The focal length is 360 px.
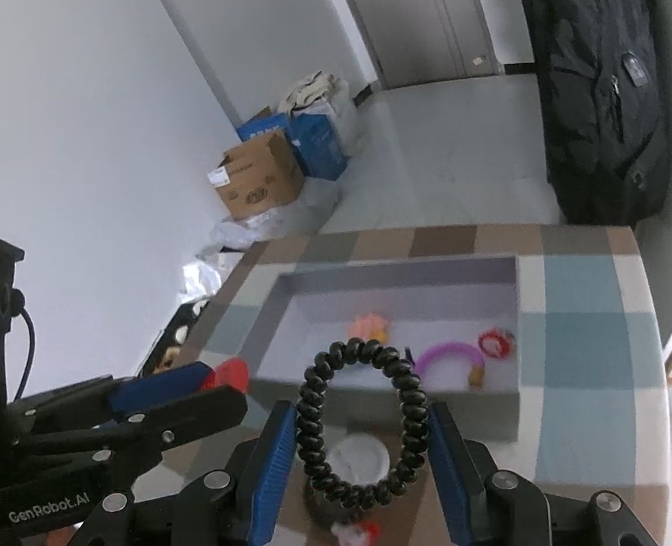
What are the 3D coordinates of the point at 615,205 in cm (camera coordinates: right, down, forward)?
(34.8, -9.9, 34.8)

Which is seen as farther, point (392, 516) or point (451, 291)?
point (451, 291)

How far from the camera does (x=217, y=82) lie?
1272 mm

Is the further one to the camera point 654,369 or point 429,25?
point 429,25

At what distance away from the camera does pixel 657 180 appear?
29.9 cm

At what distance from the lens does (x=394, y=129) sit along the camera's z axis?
170.5 centimetres

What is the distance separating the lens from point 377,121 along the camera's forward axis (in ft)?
6.229

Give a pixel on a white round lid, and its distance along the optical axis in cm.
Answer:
[358,457], 19.7 cm

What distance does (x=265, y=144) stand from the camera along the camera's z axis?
3.641 feet

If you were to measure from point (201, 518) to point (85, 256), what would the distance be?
3.523 ft

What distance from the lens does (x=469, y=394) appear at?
14.9 cm

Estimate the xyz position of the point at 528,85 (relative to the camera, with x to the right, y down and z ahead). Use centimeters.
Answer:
(108.7, -115.1, 168.2)

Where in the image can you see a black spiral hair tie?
(360, 425)

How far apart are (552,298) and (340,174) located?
136.1 cm

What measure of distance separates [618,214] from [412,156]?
44.99 inches

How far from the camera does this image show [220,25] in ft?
4.030

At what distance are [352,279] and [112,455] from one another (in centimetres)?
20.3

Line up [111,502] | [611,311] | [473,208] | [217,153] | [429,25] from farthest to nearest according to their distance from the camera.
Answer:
[429,25] > [217,153] > [473,208] > [611,311] > [111,502]

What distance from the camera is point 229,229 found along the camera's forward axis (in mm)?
1217
